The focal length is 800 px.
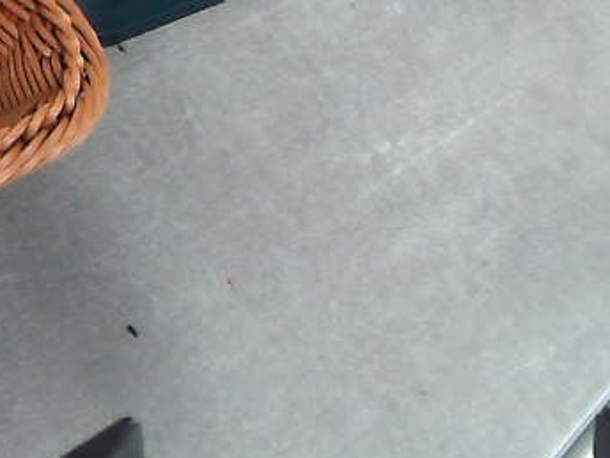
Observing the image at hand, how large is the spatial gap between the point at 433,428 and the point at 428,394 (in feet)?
0.047

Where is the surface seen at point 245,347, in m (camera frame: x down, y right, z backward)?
(0.047, -0.024, -0.324)

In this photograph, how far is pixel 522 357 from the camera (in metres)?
0.366

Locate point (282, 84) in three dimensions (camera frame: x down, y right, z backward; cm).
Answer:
(-6.7, -1.0, -37.4)

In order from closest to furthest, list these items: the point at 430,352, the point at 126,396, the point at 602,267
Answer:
the point at 126,396 → the point at 430,352 → the point at 602,267

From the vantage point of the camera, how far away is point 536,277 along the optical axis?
38.5 centimetres

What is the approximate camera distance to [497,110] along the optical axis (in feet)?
1.360

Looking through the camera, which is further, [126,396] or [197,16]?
[197,16]

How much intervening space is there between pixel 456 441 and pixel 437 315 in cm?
5.6

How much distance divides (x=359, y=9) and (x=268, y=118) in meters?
0.085

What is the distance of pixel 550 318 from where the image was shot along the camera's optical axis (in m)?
0.380

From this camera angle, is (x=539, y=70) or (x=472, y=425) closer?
(x=472, y=425)

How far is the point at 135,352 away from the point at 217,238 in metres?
0.058

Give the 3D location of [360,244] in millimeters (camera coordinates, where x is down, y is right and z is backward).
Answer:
(7, 25, -359)

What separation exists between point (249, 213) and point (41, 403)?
11.0 cm

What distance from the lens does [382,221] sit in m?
0.367

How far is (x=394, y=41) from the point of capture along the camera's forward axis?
407mm

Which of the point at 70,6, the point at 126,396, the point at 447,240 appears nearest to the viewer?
the point at 70,6

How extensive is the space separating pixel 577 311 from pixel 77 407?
0.235 metres

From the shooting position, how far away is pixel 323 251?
351 mm

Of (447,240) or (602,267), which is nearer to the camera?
(447,240)

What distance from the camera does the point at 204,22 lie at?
1.220ft

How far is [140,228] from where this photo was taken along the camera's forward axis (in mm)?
327
